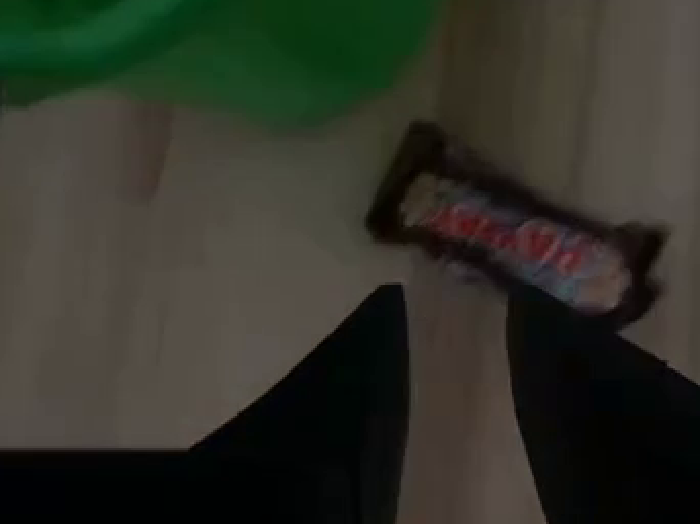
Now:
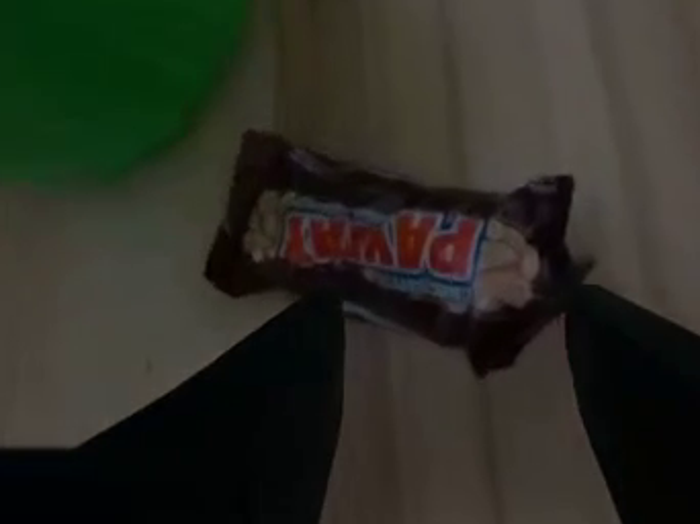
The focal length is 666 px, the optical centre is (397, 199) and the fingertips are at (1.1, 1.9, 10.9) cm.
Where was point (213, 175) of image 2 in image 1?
[374, 142]
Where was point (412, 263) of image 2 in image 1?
[536, 258]
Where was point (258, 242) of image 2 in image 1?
[413, 211]
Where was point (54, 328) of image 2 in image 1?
[220, 231]
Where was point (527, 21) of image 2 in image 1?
[652, 86]
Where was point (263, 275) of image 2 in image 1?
[407, 233]
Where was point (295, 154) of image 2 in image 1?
[451, 150]
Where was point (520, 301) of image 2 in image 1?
[610, 304]
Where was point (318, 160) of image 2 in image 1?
[468, 159]
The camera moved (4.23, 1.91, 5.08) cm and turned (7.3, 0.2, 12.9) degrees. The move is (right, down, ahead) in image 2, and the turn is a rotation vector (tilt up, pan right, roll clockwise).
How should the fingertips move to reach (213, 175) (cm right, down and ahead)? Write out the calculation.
In image 1: (374, 142)
Lens distortion: small
Without the rotation = (374, 142) rotated by (-7.3, -0.2, -12.9) degrees = (369, 233)
Disparity in x = 369 - 213 = 156 px
Pixels from centre = 369 - 397 = -28 px
Depth = (focal length · move right - pixels from centre · move ahead) / disparity = (666 · 4.23 - (-28) · 5.08) / 156 = (2817.18 - (-142.24)) / 156 = 2959.42 / 156 = 19.0 cm
Right of the camera = (x - centre x) · depth / focal length = (213 - 397) · 19.0 / 666 = -5.2 cm
Down from the camera = (y - centre y) · depth / focal length = (175 - 199) · 19.0 / 666 = -0.7 cm
From the fingertips = (right, down, depth) - fingertips = (-5.2, -0.7, 19.0) - (1.1, 1.9, 10.9) = (-6.3, -2.6, 8.1) cm
Between the fingers? no
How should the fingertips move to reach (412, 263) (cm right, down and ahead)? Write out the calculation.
In image 1: (536, 258)
Lens distortion: small
Without the rotation = (536, 258) rotated by (-7.3, -0.2, -12.9) degrees = (555, 311)
Disparity in x = 555 - 412 = 143 px
Pixels from centre = 555 - 397 = 158 px
Depth = (focal length · move right - pixels from centre · move ahead) / disparity = (666 · 4.23 - 158 · 5.08) / 143 = (2817.18 - 802.64) / 143 = 2014.54 / 143 = 14.1 cm
Right of the camera = (x - centre x) · depth / focal length = (412 - 397) · 14.1 / 666 = 0.3 cm
Down from the camera = (y - centre y) · depth / focal length = (263 - 199) · 14.1 / 666 = 1.4 cm
From the fingertips = (right, down, depth) - fingertips = (0.3, 1.4, 14.1) - (1.1, 1.9, 10.9) = (-0.8, -0.5, 3.2) cm
Between the fingers? no
